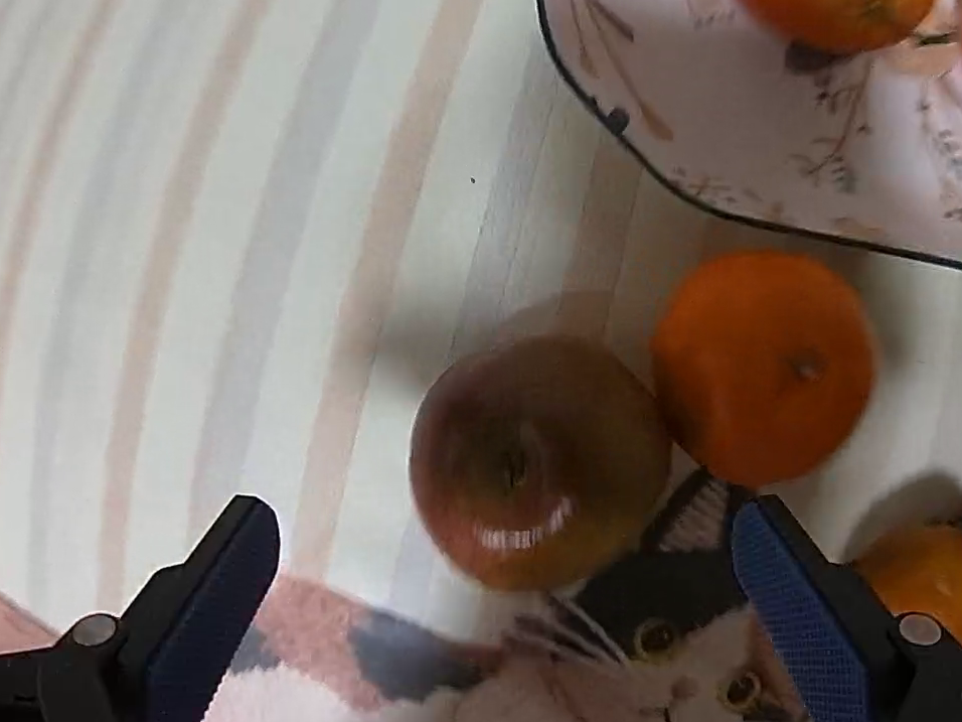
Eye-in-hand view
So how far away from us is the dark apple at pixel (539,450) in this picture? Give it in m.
0.126 m
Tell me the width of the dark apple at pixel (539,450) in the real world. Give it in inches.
2.4 in
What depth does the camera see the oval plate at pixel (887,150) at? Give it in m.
0.171 m
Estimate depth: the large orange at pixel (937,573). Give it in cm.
13.5 cm
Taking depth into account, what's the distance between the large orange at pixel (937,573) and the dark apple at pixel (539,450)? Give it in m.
0.126 m
